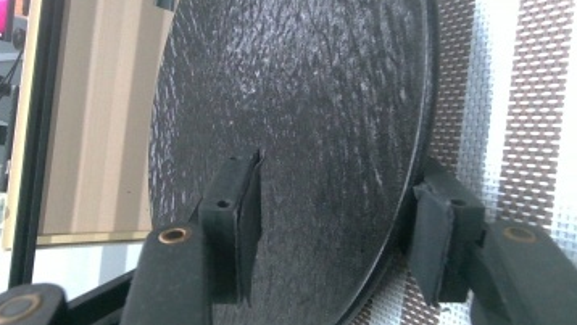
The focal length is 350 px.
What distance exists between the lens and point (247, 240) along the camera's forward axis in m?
0.083

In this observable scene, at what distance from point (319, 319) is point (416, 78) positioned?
0.072 metres

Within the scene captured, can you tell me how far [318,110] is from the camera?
0.128 metres

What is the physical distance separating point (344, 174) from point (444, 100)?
3.6 cm

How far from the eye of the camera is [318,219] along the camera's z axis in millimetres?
119

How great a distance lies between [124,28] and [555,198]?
1279 millimetres

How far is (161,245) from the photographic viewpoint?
2.71 inches

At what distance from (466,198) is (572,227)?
28mm

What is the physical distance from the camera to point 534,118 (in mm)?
80

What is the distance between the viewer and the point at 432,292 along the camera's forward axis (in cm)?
7.1

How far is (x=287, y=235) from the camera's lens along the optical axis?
0.435 feet

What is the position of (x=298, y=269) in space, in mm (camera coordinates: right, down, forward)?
(4, 37, 121)

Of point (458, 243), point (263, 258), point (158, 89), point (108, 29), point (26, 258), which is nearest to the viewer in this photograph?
point (458, 243)

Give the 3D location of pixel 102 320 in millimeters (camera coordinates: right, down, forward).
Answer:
(-36, 30, 68)

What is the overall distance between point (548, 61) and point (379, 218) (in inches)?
2.08

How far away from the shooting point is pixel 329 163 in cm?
11.9

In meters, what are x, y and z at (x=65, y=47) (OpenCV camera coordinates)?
(-0.658, -0.340, 1.021)

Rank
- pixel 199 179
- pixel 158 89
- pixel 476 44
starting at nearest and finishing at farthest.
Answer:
pixel 476 44 < pixel 199 179 < pixel 158 89

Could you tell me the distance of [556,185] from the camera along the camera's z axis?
0.248 ft

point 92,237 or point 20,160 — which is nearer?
point 20,160

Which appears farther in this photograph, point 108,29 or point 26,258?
point 108,29

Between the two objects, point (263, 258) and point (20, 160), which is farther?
point (20, 160)

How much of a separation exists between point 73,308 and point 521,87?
0.106 metres
